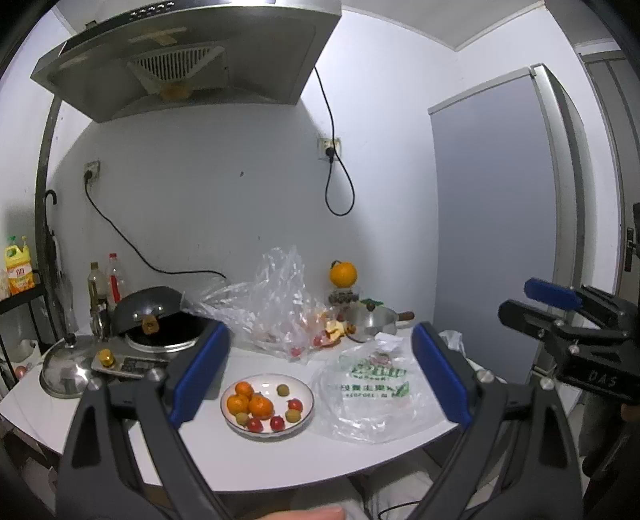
[INFO] closest to lens, the white plate or the spot at pixel column 465, row 293: The white plate.
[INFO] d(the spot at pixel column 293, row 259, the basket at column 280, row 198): Not found.
[INFO] large orange visible: Yep.
